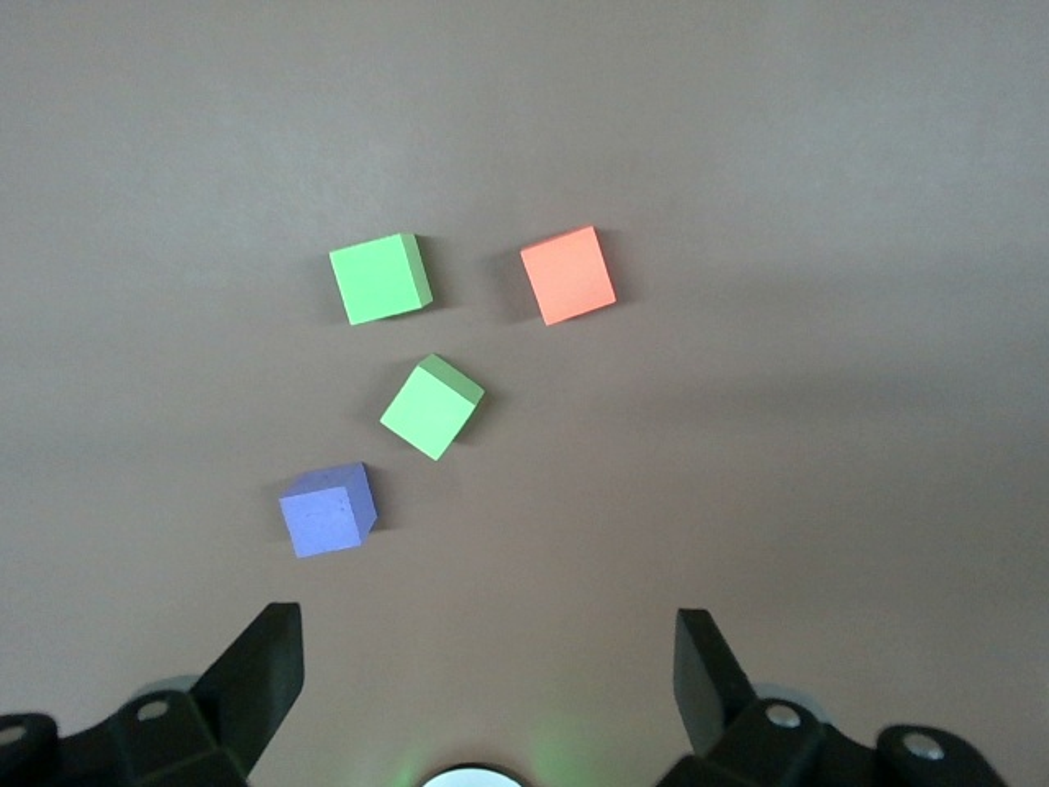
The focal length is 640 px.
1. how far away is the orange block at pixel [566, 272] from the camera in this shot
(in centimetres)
Approximately 50.7 cm.
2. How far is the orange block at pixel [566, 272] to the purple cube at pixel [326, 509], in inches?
Approximately 11.6 in.
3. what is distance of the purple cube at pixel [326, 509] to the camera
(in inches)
Approximately 22.2 in.
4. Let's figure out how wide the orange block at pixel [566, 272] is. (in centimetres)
Approximately 6.4 cm.
